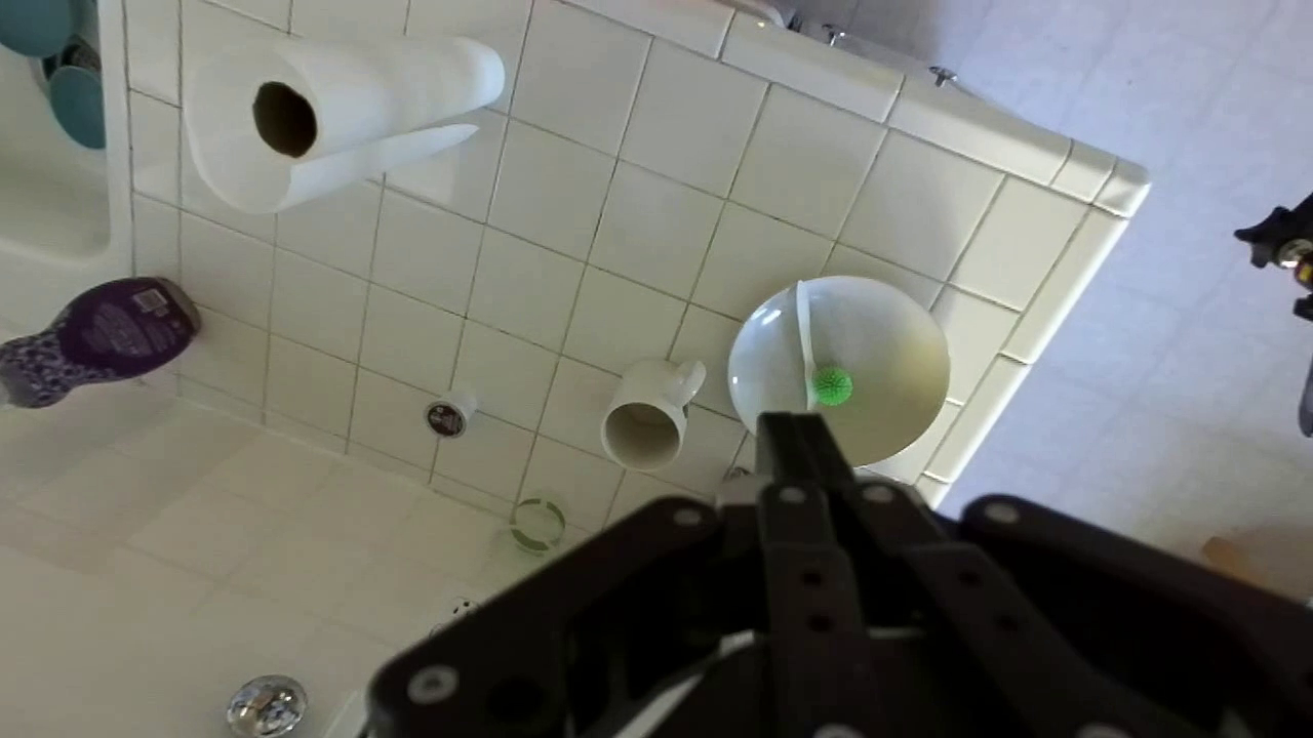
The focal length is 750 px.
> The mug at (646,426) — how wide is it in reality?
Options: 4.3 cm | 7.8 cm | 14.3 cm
7.8 cm
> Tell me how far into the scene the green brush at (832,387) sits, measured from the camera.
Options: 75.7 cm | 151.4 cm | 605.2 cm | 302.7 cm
75.7 cm
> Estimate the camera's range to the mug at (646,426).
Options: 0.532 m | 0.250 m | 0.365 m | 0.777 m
0.777 m
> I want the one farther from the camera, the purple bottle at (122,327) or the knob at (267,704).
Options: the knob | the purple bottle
the purple bottle
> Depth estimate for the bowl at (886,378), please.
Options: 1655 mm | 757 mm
757 mm
